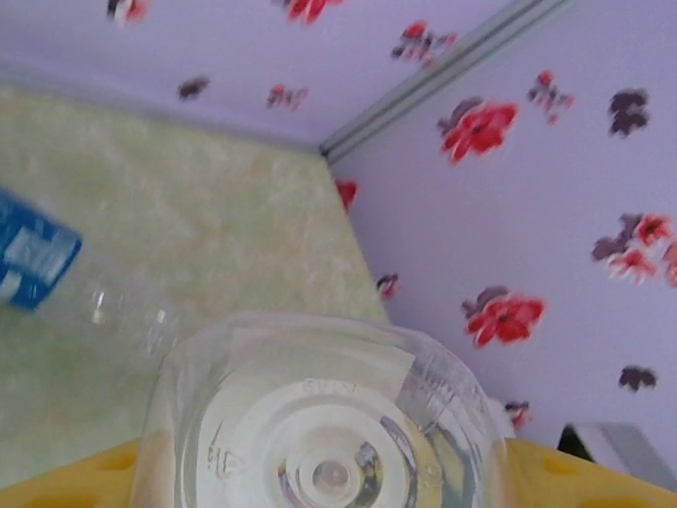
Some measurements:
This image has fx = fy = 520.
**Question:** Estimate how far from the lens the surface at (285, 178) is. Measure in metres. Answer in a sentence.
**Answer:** Measured from the camera, the surface at (285, 178) is 0.721 metres away.

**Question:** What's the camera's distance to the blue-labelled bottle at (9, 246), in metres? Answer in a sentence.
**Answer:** The blue-labelled bottle at (9, 246) sits 0.327 metres from the camera.

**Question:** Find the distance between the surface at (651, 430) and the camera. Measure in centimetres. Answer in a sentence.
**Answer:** The distance between the lens and the surface at (651, 430) is 64.8 centimetres.

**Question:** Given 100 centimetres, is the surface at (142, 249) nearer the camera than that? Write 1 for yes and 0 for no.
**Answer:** 1

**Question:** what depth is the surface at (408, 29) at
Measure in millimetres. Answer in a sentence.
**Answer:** The surface at (408, 29) has a depth from the camera of 675 millimetres.

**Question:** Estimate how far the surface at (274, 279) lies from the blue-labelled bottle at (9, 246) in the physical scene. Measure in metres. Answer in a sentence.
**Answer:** As the crow flies, the blue-labelled bottle at (9, 246) to the surface at (274, 279) is 0.314 metres.

